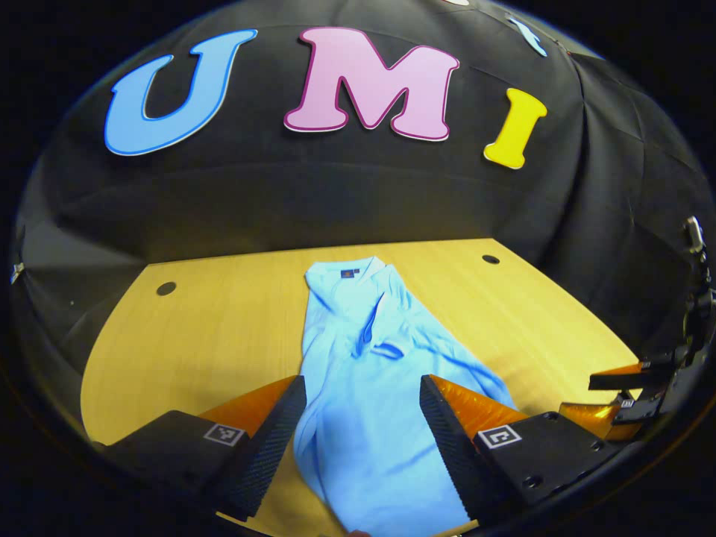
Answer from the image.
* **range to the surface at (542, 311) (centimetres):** 39.9
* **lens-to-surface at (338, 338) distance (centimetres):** 31.5
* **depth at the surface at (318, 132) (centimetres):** 37.0
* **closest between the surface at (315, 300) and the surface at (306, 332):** surface at (306, 332)
